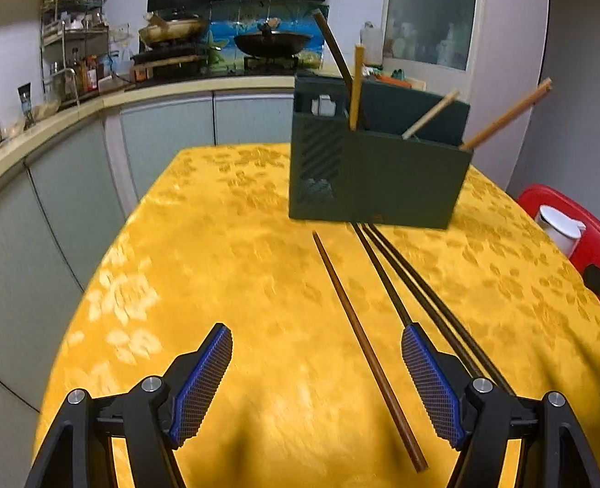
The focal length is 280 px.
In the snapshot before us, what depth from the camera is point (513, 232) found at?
35.0cm

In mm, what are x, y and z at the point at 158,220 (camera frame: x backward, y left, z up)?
(-328, 180, 32)

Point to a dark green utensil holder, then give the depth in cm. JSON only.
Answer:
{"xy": [375, 177], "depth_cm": 29.6}

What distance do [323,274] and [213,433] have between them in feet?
0.557

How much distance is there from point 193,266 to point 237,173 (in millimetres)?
214

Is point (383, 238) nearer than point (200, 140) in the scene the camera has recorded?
Yes

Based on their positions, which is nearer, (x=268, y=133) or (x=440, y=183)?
(x=440, y=183)

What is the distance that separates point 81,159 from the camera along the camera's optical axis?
697 millimetres

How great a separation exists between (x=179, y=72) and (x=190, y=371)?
119.4 centimetres

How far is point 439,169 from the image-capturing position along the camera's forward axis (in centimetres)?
28.4

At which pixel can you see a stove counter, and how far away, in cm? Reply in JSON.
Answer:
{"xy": [205, 89], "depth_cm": 81.5}

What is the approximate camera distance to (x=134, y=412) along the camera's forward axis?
5.8cm

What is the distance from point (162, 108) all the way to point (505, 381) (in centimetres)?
109.7

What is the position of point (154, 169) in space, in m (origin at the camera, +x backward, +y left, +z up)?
(-0.962, 0.560, 0.291)

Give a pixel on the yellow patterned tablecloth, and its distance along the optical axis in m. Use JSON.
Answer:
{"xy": [223, 273], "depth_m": 0.260}

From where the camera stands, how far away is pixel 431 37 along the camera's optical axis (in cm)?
77.3

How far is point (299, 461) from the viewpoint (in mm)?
134

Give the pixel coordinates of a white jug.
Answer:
(559, 230)

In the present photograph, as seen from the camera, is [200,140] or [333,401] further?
[200,140]

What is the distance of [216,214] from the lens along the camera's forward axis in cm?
34.1

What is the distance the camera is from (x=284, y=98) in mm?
873
